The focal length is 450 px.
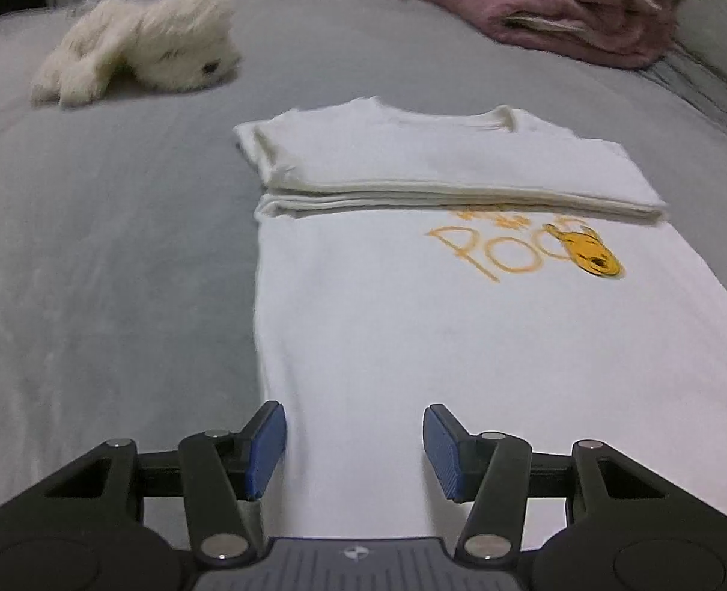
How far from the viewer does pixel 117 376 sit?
18.2cm

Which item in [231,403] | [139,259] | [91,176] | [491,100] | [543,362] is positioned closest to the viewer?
[231,403]

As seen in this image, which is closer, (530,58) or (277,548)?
(277,548)

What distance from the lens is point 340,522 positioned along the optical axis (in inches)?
5.80

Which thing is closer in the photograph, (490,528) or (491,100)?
(490,528)

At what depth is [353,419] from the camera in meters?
0.179

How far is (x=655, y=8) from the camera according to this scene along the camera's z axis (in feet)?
2.349

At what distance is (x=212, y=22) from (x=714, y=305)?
21.08 inches

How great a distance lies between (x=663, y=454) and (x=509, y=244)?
0.160 m

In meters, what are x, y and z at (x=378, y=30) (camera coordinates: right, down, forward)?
(0.028, -0.464, 0.688)

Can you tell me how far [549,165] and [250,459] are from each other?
35.0 centimetres

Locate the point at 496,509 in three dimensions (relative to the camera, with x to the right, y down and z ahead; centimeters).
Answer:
(2.4, 3.7, 7.0)

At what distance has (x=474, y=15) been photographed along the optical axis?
787 millimetres

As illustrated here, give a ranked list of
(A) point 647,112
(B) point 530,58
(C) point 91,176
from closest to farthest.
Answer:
1. (C) point 91,176
2. (A) point 647,112
3. (B) point 530,58

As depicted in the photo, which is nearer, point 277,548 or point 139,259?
point 277,548

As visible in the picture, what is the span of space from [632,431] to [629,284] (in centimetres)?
11.9

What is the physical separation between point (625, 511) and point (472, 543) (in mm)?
29

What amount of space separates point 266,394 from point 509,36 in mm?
872

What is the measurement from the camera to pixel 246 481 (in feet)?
0.315

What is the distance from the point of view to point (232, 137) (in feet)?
1.151

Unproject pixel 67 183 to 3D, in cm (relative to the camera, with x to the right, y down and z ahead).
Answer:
(-22.9, -8.9, 28.5)

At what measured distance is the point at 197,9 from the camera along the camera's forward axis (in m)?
0.380

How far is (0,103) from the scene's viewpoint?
0.413 meters
